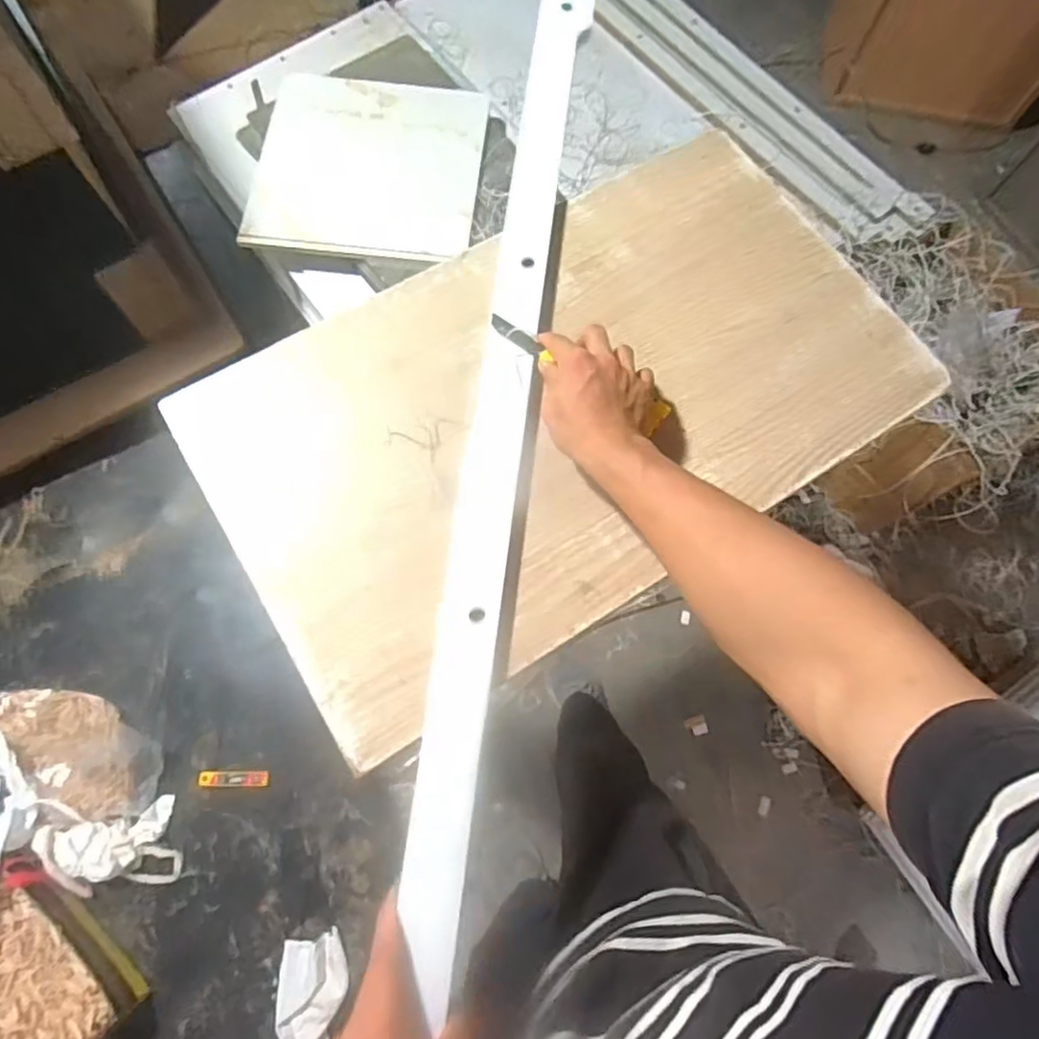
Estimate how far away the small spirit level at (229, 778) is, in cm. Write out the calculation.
Endpoints: (196, 779), (270, 779)
Actual size ≈ 14.5 cm
Size in the image = 270 − 196 = 74 px
Focal length ≈ 640 px
Depth = focal length × actual size ÷ size in the image = 640 × 14.5 ÷ 74 = 125.4 cm
